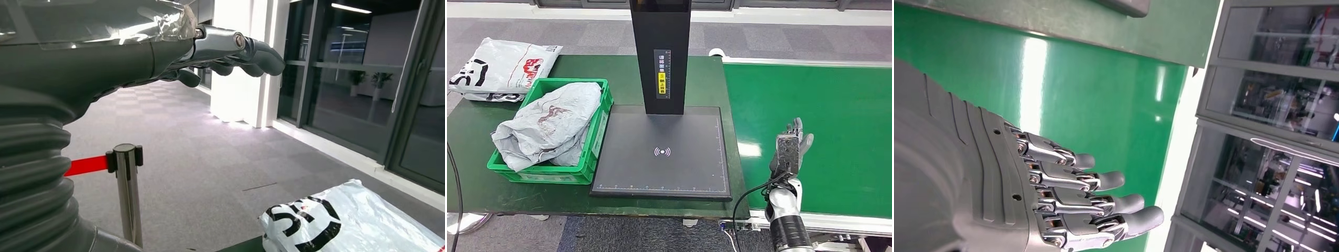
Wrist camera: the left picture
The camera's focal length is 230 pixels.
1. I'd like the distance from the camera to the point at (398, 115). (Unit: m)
2.23
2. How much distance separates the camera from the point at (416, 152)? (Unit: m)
2.24
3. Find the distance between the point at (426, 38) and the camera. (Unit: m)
2.00
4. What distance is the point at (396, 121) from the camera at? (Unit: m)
2.26
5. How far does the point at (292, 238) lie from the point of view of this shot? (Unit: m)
0.45
